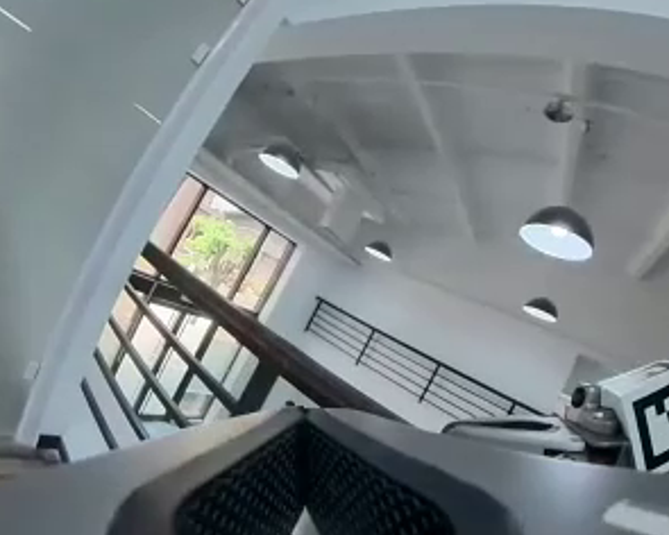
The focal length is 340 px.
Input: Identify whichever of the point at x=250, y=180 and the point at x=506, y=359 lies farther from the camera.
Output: The point at x=506, y=359
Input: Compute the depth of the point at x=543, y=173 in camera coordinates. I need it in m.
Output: Approximately 3.55 m
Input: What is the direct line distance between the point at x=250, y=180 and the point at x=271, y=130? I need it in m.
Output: Approximately 0.83 m
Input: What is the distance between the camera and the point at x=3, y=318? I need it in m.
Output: Approximately 0.86 m
